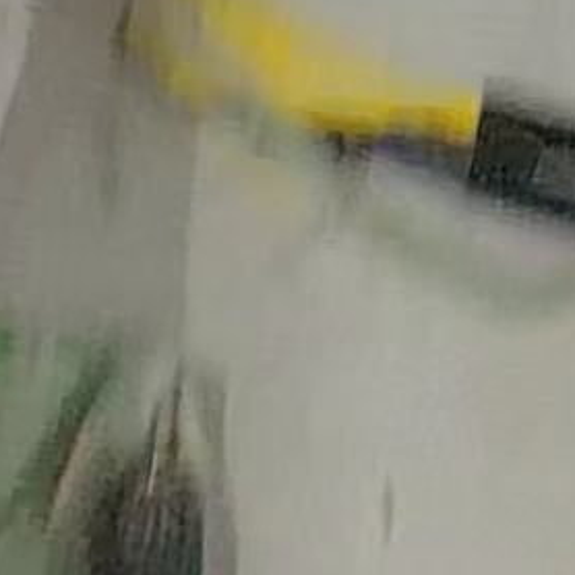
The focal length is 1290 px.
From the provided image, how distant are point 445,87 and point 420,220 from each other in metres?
0.05

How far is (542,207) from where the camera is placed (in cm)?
49.9

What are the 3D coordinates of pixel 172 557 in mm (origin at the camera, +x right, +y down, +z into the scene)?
(-41, 97, 466)

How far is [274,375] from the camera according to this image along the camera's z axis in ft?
1.64

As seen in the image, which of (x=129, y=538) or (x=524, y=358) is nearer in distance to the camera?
(x=129, y=538)

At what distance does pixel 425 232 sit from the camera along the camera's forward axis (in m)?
0.49

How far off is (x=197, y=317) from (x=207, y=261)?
0.02 meters

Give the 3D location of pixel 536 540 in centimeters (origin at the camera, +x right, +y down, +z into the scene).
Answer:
(10.1, 10.3, 51.9)

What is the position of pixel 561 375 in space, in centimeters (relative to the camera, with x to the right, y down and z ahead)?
(11.0, 3.5, 51.3)

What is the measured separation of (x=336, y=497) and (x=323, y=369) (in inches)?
2.02

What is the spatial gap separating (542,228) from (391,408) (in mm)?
92

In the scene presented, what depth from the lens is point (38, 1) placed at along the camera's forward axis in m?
0.48

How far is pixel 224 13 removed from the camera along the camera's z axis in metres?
0.47

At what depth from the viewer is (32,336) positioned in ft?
1.58

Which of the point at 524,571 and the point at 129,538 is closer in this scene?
the point at 129,538

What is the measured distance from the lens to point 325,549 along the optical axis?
1.659 feet

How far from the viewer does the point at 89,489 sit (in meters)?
0.47

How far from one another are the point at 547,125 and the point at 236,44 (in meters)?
0.12

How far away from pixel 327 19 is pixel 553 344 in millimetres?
155

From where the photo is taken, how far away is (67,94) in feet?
1.60
